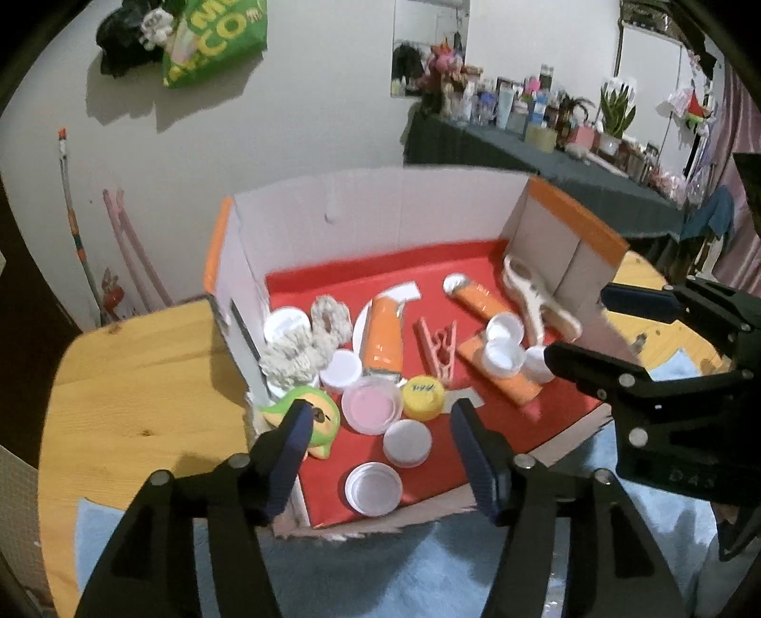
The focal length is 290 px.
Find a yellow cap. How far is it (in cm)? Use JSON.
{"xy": [423, 396], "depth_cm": 17.8}
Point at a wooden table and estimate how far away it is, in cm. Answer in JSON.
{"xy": [133, 370], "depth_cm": 19.9}
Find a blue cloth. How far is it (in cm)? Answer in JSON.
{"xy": [380, 571], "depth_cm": 12.0}
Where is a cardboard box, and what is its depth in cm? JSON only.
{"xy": [366, 209], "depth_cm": 21.5}
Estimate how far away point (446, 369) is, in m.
0.193
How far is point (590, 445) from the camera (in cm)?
16.2
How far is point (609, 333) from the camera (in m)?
0.187
